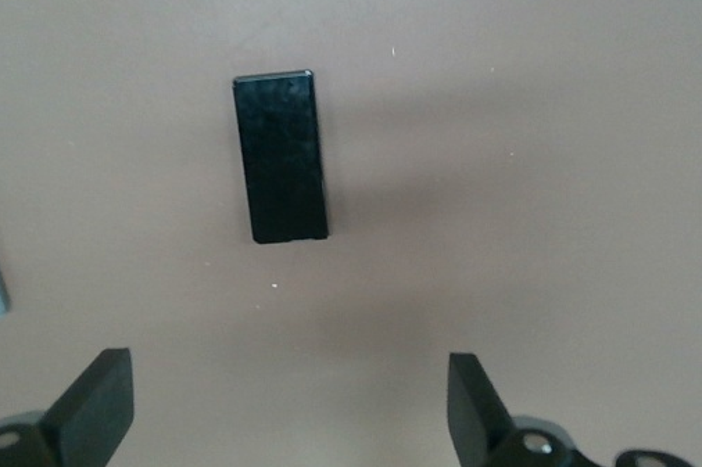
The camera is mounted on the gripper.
150 millimeters of clearance, enough for the black phone? Return a boolean.
=> True
Please tell me how long the black phone is. Use mm. Roughly is fine.
=> 156 millimeters
Looking at this photo, what's the depth of the black phone in mm? Roughly is fine.
=> 479 millimeters
